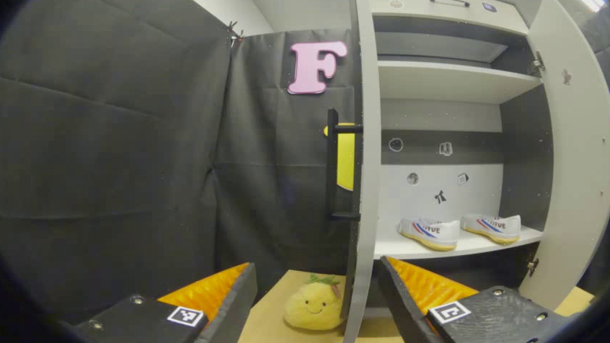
### Estimate the distance between the camera and pixel [281, 52].
Approx. 33.0 centimetres

### What's the distance to pixel [288, 51] from the camera position?
Approx. 32.8 centimetres

### Tell me the distance from the viewpoint to pixel [268, 45].
Approx. 33.2 centimetres

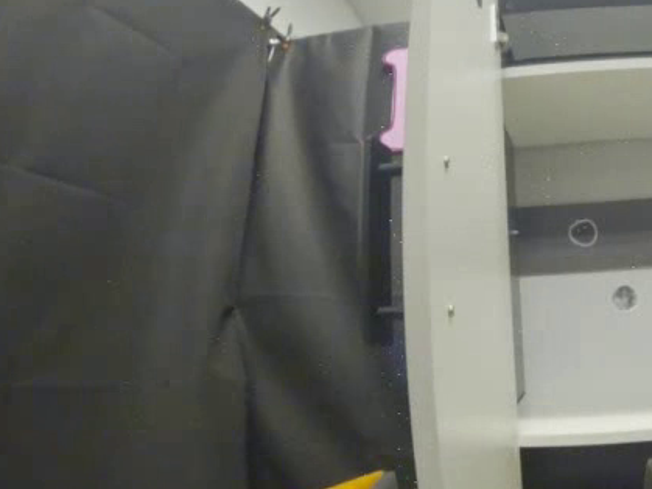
### Estimate the distance between the camera and pixel [613, 290].
Approx. 55.8 centimetres

### What's the distance to pixel [598, 337] from the camera position?
Approx. 56.2 centimetres

### Tell me the distance from the viewpoint to pixel [624, 343].
Approx. 54.5 centimetres

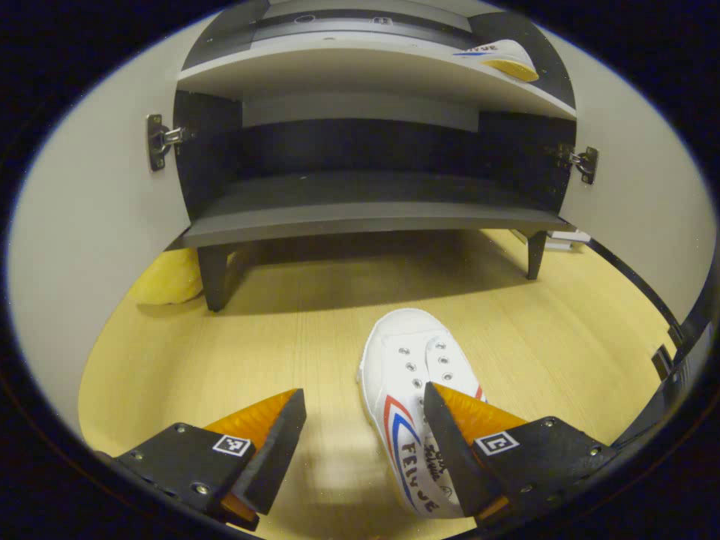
### Estimate the distance between the camera and the floor near [332, 400].
Approx. 17.3 centimetres

### What's the distance to pixel [457, 250] from the camera position?
Approx. 38.0 centimetres

### Tell me the distance from the viewpoint to pixel [393, 382].
Approx. 15.0 centimetres

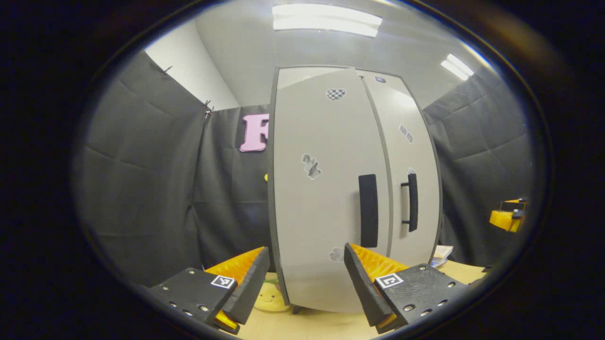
### Estimate the distance between the camera and pixel [247, 243].
Approx. 27.2 centimetres

### What's the distance to pixel [397, 92] from the camera position?
Approx. 13.5 centimetres

### Tell me the distance from the viewpoint to pixel [228, 228].
Approx. 27.0 centimetres

